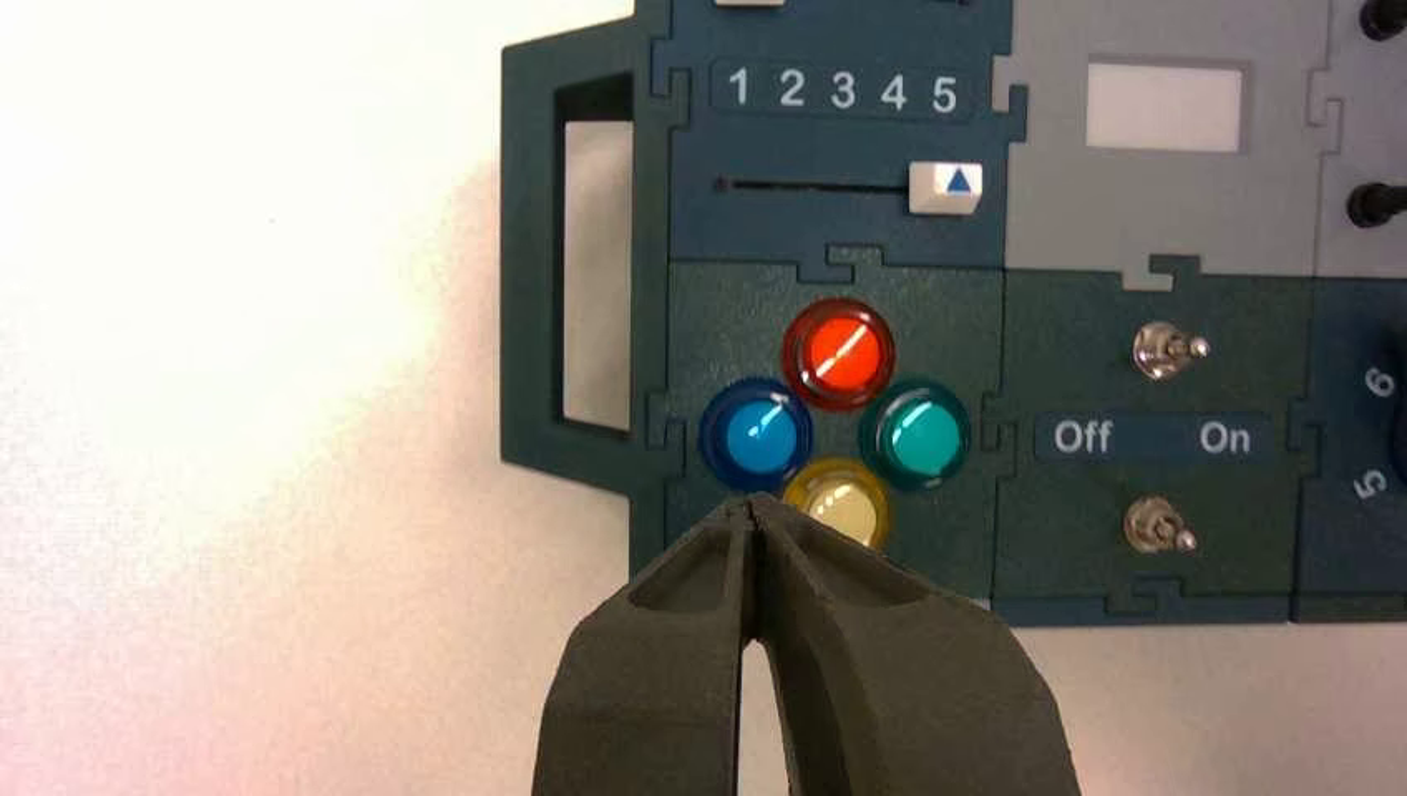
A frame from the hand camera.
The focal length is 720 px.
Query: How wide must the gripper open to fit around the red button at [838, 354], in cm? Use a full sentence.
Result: The span of the red button at [838, 354] from edge to edge is 3.2 cm.
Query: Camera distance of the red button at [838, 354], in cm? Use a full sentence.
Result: The camera sees the red button at [838, 354] at a depth of 20.0 cm.
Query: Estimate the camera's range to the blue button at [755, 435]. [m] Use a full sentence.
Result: The distance from the camera to the blue button at [755, 435] is 0.200 m.
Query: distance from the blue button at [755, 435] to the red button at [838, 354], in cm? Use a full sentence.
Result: The distance of the blue button at [755, 435] from the red button at [838, 354] is about 3.2 cm.
